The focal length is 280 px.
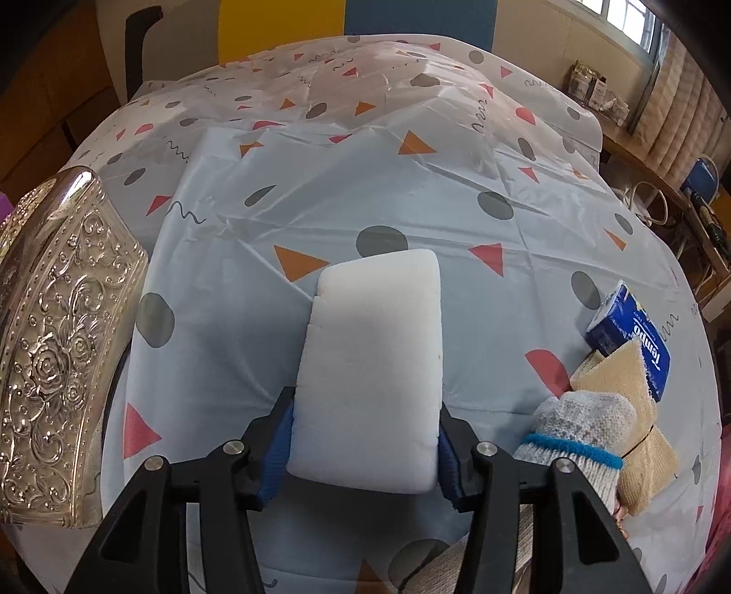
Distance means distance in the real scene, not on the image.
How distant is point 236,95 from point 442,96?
1.326ft

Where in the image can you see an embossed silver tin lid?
(54,346)

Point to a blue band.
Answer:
(590, 450)

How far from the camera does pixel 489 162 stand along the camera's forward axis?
20.5cm

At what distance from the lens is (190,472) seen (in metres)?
0.065

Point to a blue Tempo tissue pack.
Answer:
[630, 329]

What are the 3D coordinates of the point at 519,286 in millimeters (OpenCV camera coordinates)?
(99, -20, 152)

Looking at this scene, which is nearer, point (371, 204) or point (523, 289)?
point (523, 289)

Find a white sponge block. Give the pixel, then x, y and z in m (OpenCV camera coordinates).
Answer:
(374,365), at (0.006, 0.017, 0.104)

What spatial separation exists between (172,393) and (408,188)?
0.199 meters

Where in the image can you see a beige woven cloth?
[639, 411]

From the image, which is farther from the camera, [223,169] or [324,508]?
[223,169]

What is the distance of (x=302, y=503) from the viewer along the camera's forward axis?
0.099 m

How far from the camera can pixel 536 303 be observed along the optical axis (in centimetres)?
14.6

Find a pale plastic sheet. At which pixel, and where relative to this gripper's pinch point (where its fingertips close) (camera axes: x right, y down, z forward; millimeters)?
(346, 192), offset (-9, -123, 50)

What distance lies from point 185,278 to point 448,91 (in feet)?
0.927

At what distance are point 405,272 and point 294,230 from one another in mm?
84

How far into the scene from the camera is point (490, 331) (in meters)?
0.138

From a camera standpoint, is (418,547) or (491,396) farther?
(491,396)

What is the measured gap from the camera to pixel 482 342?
0.445ft

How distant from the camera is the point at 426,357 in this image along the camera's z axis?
99 mm

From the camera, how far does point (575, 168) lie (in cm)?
25.3

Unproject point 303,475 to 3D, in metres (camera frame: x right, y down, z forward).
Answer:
(-0.021, 0.060, 0.094)
